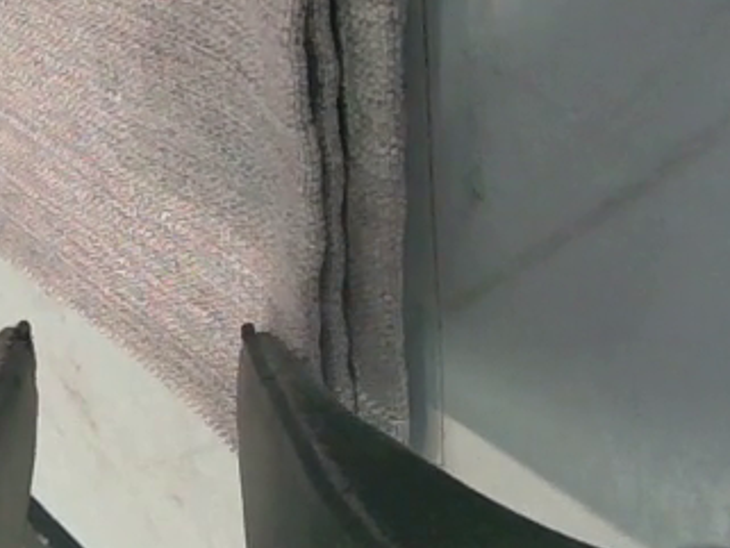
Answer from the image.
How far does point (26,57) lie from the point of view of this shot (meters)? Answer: 0.163 m or so.
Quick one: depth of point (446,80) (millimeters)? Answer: 104 mm, roughly.
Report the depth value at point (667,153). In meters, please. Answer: 0.093 m, roughly.
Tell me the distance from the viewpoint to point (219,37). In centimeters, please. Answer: About 12.1 cm from the camera.
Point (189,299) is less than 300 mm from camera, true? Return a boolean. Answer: true
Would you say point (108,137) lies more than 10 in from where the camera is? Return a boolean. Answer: false
